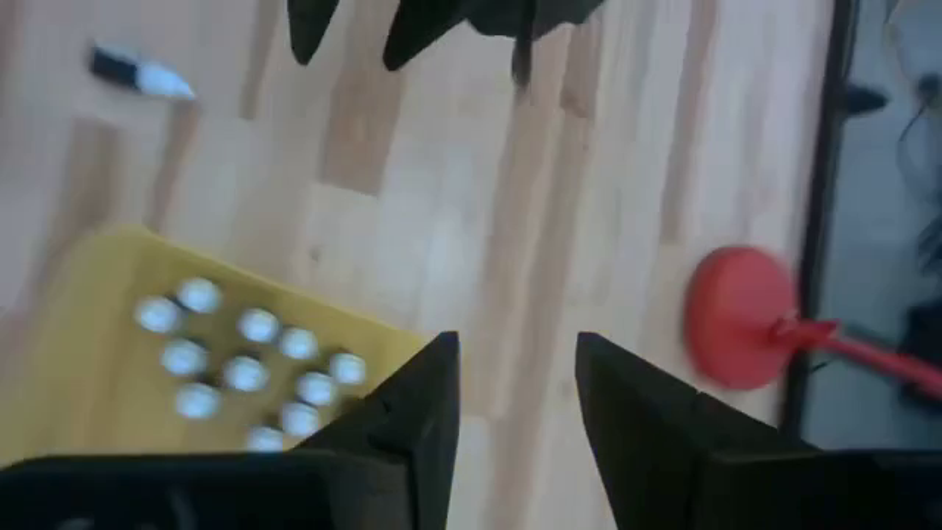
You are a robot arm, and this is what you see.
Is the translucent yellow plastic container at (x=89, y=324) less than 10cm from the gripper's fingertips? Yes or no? No
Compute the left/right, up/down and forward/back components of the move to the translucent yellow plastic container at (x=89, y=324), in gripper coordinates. 22.7cm to the left; 6.9cm down; 14.2cm forward
